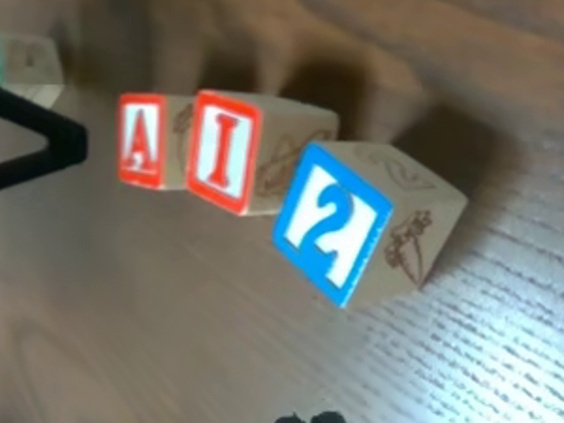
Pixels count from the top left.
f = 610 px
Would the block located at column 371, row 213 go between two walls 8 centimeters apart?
yes
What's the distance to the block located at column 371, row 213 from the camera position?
Its depth is about 13.2 centimeters.
